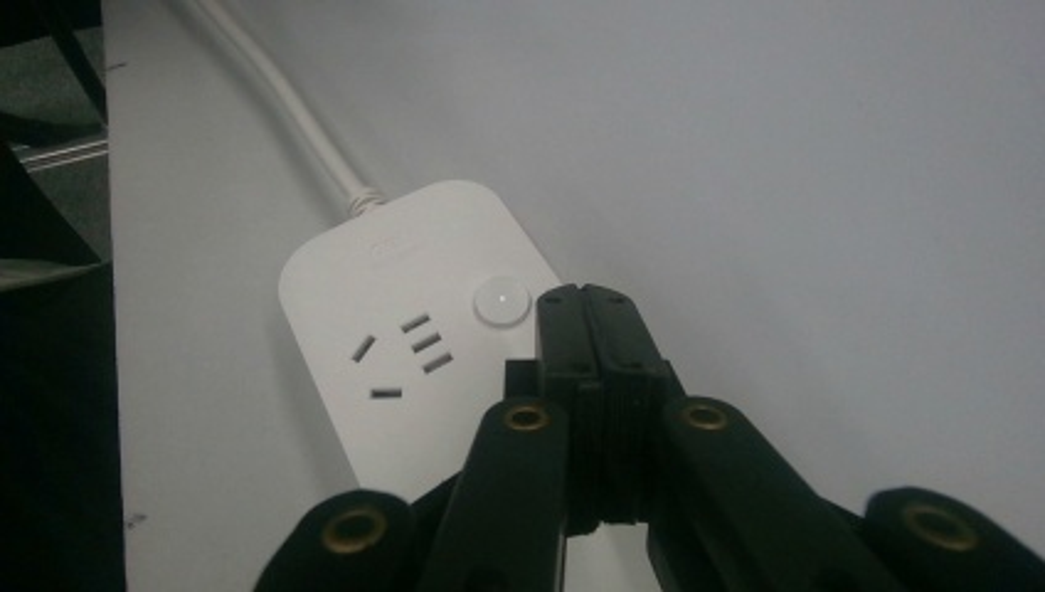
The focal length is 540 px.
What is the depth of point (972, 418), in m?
0.16
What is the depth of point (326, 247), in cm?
14.9
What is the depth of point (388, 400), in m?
0.13
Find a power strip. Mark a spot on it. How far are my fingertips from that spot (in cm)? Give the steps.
Where the fingertips would meet: pixel (564, 327), depth ≈ 11.2 cm
Power strip: pixel (412, 287), depth ≈ 14.4 cm
Ahead = object depth - fingertip depth = 14.4 - 11.2 = 3.2 cm
Right of the fingertips ≈ -3.8 cm
Down from the fingertips ≈ -0.9 cm
Distance = √(ahead² + right² + down²) = √(3.2² + (-3.8)² + (-0.9)²) = 5.0 cm
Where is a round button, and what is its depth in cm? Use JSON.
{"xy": [501, 294], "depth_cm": 14.1}
